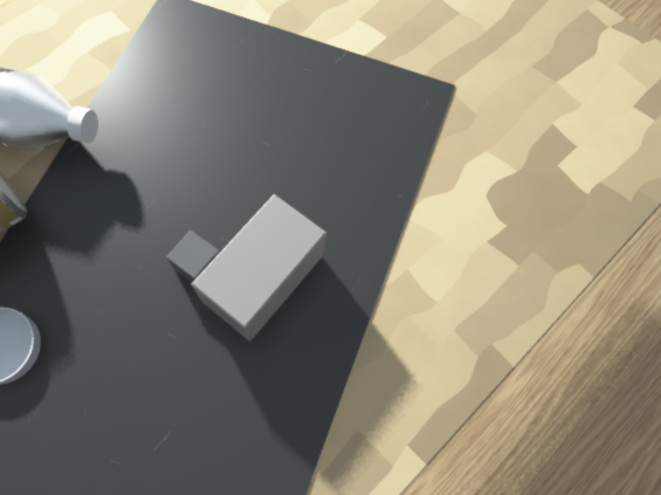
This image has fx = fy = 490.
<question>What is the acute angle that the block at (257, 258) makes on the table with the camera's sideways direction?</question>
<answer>approx. 52°</answer>
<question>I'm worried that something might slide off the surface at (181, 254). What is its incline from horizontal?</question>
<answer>approx. 0°</answer>
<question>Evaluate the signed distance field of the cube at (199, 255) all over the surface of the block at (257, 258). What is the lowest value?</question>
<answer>approx. 0.009m</answer>
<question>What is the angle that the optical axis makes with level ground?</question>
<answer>approx. 68°</answer>
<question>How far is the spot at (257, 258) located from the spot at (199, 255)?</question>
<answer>approx. 0.057m</answer>
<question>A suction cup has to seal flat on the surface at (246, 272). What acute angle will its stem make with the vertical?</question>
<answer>approx. 0°</answer>
